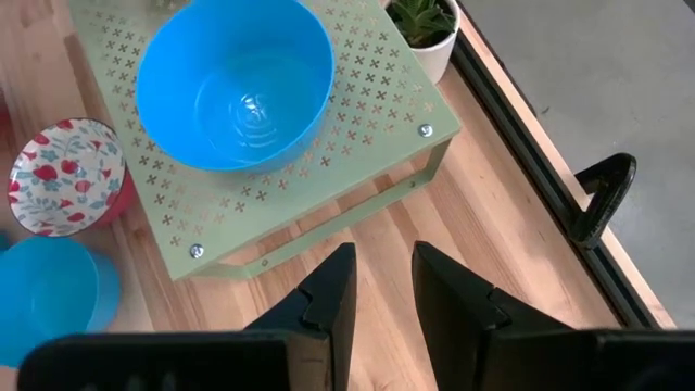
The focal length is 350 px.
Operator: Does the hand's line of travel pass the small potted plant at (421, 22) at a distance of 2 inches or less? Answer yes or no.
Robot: No.
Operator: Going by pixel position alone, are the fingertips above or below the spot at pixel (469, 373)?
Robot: Above.
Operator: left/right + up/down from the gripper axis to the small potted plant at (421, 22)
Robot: 2.0 inches to the right and 3.7 inches up.
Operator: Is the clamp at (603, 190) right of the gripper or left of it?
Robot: Right.
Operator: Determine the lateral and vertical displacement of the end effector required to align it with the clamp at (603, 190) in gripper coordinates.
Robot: 8.6 inches to the right and 2.0 inches down.
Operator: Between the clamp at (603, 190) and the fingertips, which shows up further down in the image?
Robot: The fingertips.
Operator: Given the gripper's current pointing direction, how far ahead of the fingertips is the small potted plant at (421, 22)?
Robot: 10.4 inches.
